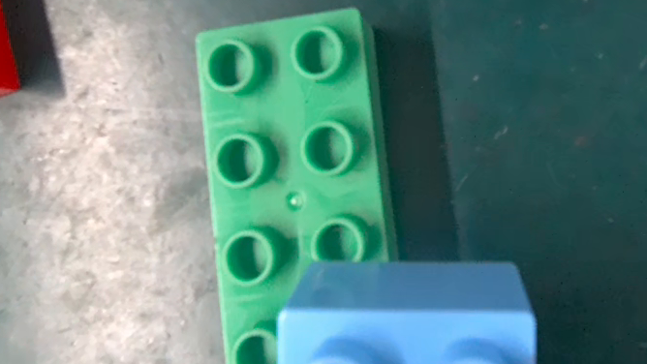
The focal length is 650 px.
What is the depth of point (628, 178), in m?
0.141
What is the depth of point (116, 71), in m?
0.151
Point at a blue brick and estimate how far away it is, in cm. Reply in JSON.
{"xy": [404, 340], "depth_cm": 7.8}
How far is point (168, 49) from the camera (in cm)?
15.1
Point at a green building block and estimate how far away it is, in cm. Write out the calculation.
Location: (288, 74)
Endpoints: (213, 212), (389, 196)
Span in the image = sqrt((389 - 213)^2 + (212 - 196)^2) = 177 px
Real span ≈ 3.4 cm
Distance from the camera = focal length * real span / span in the image = 650 * 3.4 / 177 = 12.5 cm
